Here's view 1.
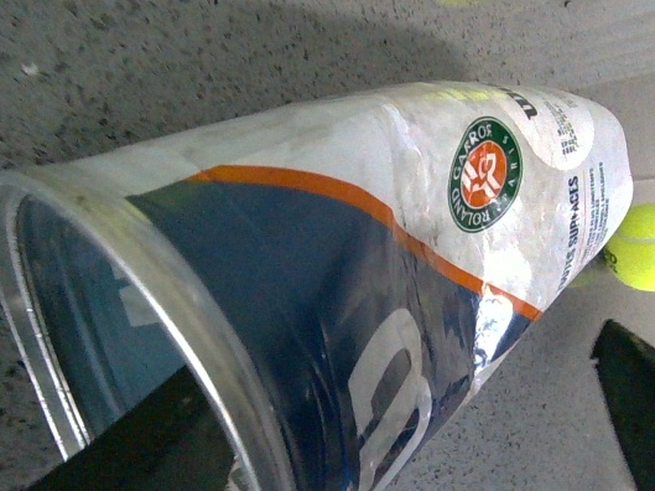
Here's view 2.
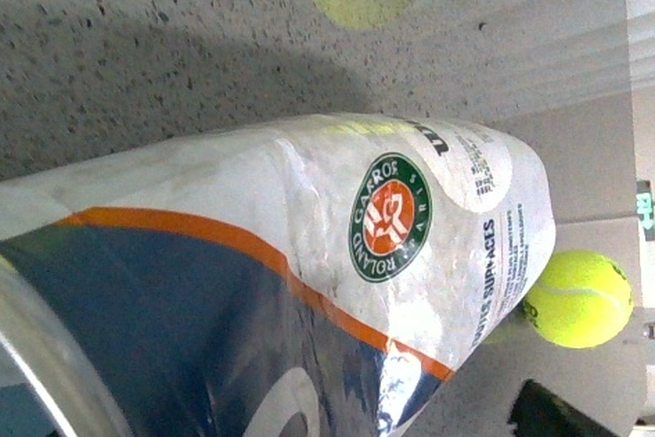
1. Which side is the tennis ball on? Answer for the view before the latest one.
right
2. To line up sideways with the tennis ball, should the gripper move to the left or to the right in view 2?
right
